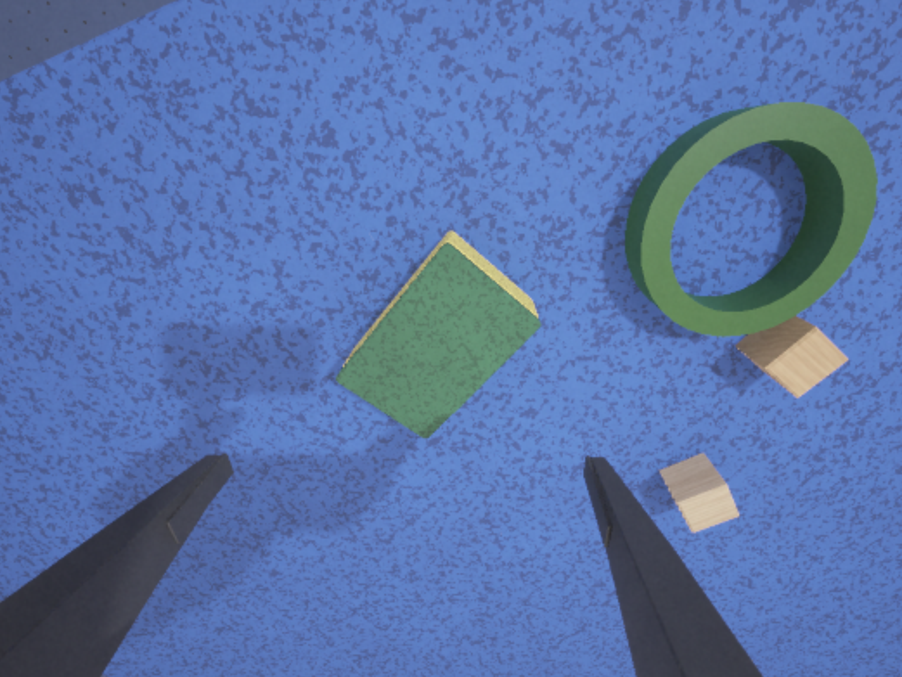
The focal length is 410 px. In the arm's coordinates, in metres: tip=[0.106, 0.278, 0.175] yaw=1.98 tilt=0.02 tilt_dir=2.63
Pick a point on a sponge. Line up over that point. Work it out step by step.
Sponge: at (440, 338)
Where the gripper would land: (437, 331)
Offset right in the picture ≈ 0.001 m
Offset up in the picture ≈ -0.003 m
Picture right, in the arm's axes = (cos(yaw), sin(yaw)) = (cos(1.98), sin(1.98)) = (-0.398, 0.917)
Picture up, in the arm's axes = (-sin(yaw), cos(yaw)) = (-0.917, -0.398)
Move = offset right × picture right + offset up × picture up = 0.001 × (-0.398, 0.917) + (-0.003) × (-0.917, -0.398) = (0.002, 0.002) m
Goal = tip + move = (0.106, 0.278) + (0.002, 0.002) = (0.108, 0.280) m
Distance to move = √(0.002² + 0.002²) = 0.003 m
Lined up before the move (within 0.02 m)? 0.003 < 0.02, so yes
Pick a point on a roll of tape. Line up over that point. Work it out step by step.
Roll of tape: at (819, 234)
Where the gripper would land: (437, 331)
Offset right in the picture ≈ 0.183 m
Offset up in the picture ≈ 0.042 m
Picture right, in the arm's axes = (cos(yaw), sin(yaw)) = (cos(1.98), sin(1.98)) = (-0.398, 0.917)
Picture up, in the arm's axes = (-sin(yaw), cos(yaw)) = (-0.917, -0.398)
Move = offset right × picture right + offset up × picture up = 0.183 × (-0.398, 0.917) + 0.042 × (-0.917, -0.398) = (-0.111, 0.151) m
Goal = tip + move = (0.106, 0.278) + (-0.111, 0.151) = (-0.005, 0.429) m
Distance to move = √((-0.111)² + 0.151²) = 0.187 m
Lined up before the move (within 0.02 m)? 0.187 ≥ 0.02, so no
